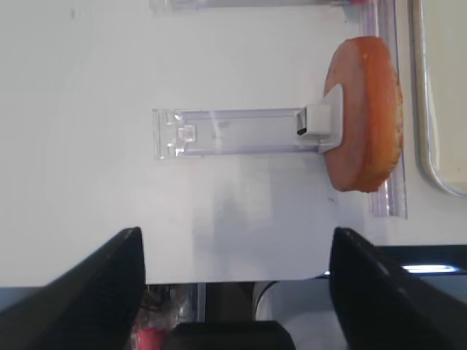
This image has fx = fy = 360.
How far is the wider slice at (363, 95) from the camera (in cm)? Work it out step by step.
Actual size ≈ 8.5 cm
Edges: (363, 36), (363, 191)
Size in pixels = 191 - 36 = 155 px
Depth = focal length × actual size / size in pixels = 360 × 8.5 / 155 = 19.7 cm
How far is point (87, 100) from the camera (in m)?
0.28
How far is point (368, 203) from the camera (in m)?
0.27
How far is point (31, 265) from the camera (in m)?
0.27
